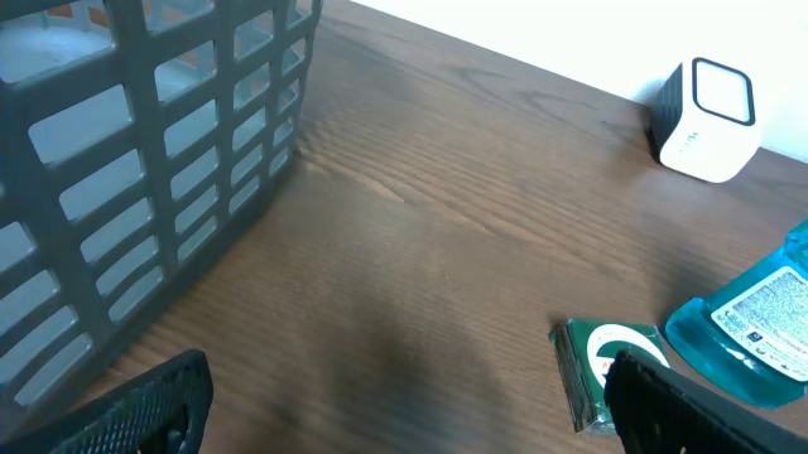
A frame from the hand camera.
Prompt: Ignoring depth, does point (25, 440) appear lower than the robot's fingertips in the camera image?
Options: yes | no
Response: yes

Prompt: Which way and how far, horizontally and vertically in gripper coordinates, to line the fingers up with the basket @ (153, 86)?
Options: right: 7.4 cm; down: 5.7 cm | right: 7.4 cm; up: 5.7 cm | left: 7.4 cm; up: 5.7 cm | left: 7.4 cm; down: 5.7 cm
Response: left: 7.4 cm; up: 5.7 cm

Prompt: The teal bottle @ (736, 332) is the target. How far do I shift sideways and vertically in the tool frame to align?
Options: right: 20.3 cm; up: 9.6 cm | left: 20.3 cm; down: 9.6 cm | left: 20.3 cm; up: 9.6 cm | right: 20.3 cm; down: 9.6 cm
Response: right: 20.3 cm; down: 9.6 cm

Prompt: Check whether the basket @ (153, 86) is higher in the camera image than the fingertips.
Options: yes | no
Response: yes

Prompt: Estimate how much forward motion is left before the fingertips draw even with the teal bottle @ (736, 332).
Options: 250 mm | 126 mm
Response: 126 mm

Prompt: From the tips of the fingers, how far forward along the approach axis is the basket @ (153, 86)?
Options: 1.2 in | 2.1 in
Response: 2.1 in

